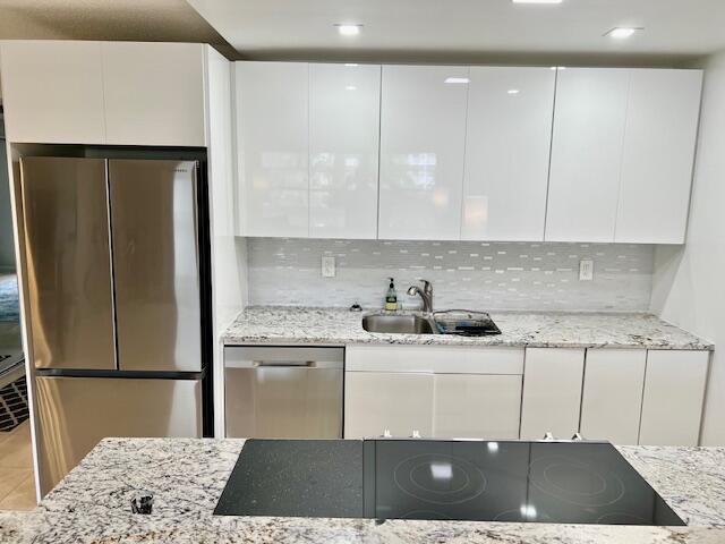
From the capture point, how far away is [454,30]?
2273mm

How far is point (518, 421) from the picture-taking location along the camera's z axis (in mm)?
2621

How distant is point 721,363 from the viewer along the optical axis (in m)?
2.48

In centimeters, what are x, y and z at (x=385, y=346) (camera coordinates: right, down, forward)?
(12, 40, 257)

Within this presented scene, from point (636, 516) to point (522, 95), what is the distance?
2.19 metres

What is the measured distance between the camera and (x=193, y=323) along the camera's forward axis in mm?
2430

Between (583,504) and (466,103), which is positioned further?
(466,103)

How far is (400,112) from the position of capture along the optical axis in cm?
266

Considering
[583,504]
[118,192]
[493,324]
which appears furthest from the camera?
[493,324]

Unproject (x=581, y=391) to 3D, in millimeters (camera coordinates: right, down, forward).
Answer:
(1178, 642, 2582)

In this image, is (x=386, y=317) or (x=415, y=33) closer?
(x=415, y=33)

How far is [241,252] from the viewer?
9.80ft

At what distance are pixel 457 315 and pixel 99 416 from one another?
212cm

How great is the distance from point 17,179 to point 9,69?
0.52 meters

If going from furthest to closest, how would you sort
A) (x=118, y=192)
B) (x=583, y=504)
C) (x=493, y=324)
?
(x=493, y=324), (x=118, y=192), (x=583, y=504)

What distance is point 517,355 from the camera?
257cm

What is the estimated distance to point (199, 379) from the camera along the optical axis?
2.50 metres

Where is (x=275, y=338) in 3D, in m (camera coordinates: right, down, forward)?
(-0.46, 0.35, 2.55)

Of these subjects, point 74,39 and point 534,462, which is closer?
point 534,462

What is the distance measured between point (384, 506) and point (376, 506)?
2 cm

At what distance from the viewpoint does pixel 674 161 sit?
8.76ft

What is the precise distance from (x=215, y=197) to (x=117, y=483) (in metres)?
1.55

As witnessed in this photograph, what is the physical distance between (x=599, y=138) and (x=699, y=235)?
30.0 inches
